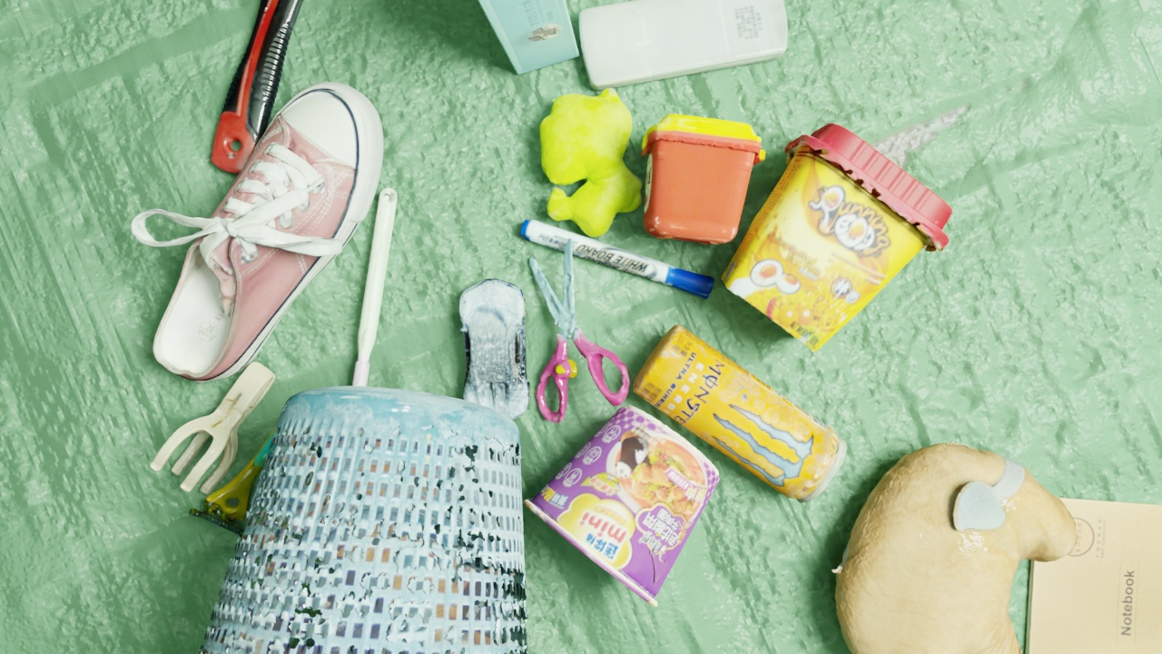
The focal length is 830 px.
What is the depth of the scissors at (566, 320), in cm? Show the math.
Edges: (568, 240), (615, 406)
True span across the line of sight ≈ 12.2 cm
Span in the image = √((615 − 568)² + (406 − 240)²) = 173 px
Distance = focal length × true span / span in the image = 830 × 12.2 / 173 = 58.5 cm
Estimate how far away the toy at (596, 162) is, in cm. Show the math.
Edges: (600, 92), (599, 236)
True span across the line of sight ≈ 10.4 cm
Span in the image = √((600 − 599)² + (236 − 92)²) = 144 px
Distance = focal length × true span / span in the image = 830 × 10.4 / 144 = 59.9 cm
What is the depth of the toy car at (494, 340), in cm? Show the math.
Edges: (491, 278), (496, 411)
True span across the line of sight ≈ 9.6 cm
Span in the image = √((496 − 491)² + (411 − 278)²) = 133 px
Distance = focal length × true span / span in the image = 830 × 9.6 / 133 = 59.9 cm
